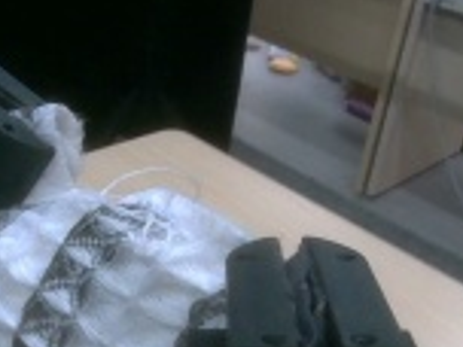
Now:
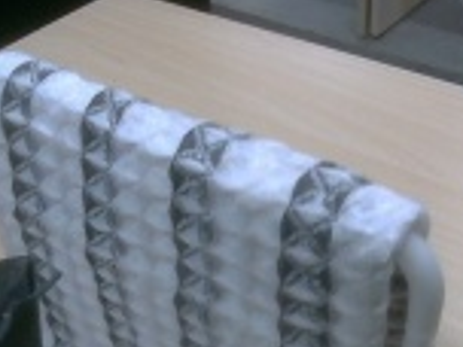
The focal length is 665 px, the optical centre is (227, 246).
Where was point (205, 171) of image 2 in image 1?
out of view
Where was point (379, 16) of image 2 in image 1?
[377, 179]
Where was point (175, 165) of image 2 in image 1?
out of view
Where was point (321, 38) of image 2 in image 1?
[321, 186]
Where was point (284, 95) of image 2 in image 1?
hidden
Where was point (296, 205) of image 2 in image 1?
out of view
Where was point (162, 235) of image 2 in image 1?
out of view
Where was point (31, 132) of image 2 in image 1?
hidden
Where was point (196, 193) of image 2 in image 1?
out of view
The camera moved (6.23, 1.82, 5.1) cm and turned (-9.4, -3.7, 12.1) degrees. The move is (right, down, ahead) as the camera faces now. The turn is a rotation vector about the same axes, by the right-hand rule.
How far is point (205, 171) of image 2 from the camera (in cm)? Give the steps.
Same point in image 1: out of view, so can't triangulate
Depth by eye ≈ 15.8 cm
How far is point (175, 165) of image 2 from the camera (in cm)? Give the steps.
Same point in image 1: out of view, so can't triangulate
Depth by eye ≈ 16.2 cm
